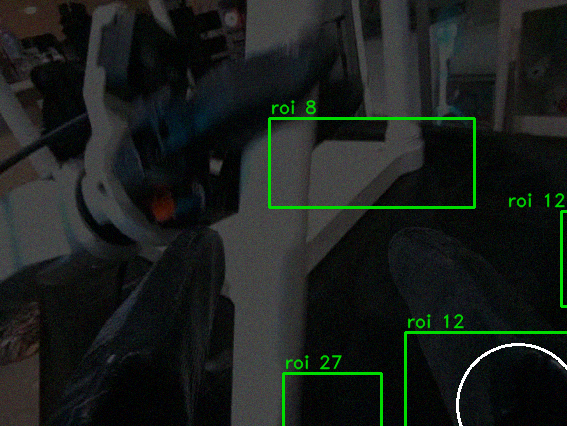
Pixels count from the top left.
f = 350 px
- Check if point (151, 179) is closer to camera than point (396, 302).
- Yes
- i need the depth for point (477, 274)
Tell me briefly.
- 7.8 centimeters from the camera.
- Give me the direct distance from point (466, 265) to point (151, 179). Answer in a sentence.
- They're about 13.7 centimeters apart.
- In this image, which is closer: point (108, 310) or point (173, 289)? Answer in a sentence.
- Point (173, 289) is nearer the lens.
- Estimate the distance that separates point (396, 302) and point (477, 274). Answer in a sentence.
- That's roughly 26.5 centimeters.
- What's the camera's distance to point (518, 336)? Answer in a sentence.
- The camera is 6.2 centimeters from point (518, 336).
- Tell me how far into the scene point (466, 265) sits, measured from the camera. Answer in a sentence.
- Point (466, 265) sits about 8.0 centimeters away.
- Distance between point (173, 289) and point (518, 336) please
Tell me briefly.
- Approximately 6.7 centimeters.
